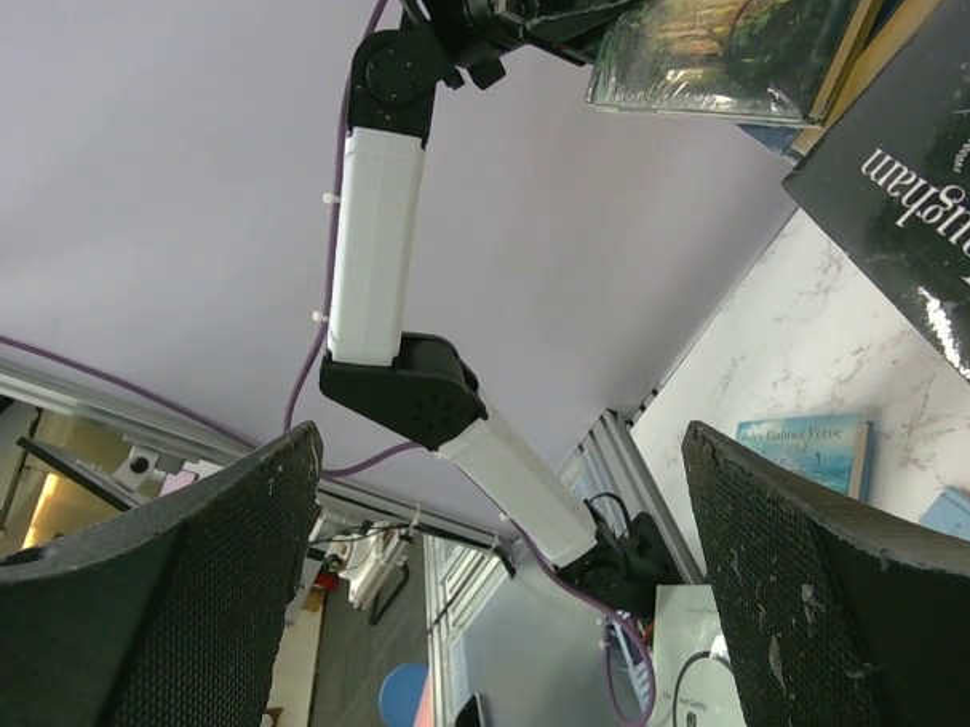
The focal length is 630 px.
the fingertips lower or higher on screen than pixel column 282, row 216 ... lower
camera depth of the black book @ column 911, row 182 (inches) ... 5.8
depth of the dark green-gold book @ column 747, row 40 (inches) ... 9.8
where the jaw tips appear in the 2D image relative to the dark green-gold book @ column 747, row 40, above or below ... below
